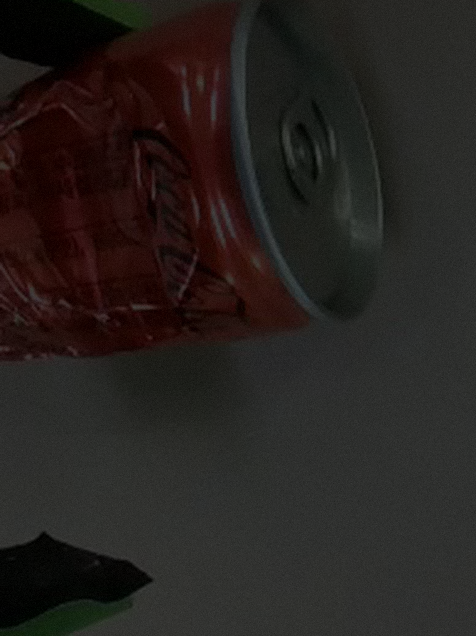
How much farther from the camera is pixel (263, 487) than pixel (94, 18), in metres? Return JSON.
{"answer_m": 0.047}

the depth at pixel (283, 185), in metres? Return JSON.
{"answer_m": 0.113}

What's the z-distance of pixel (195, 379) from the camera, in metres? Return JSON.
{"answer_m": 0.167}

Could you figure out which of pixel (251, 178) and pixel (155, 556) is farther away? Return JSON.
{"answer": "pixel (155, 556)"}

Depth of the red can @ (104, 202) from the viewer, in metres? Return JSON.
{"answer_m": 0.113}

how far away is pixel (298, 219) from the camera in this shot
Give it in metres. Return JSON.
{"answer_m": 0.116}

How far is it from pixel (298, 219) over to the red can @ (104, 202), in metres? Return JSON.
{"answer_m": 0.026}

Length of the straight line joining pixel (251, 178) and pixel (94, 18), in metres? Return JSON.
{"answer_m": 0.039}

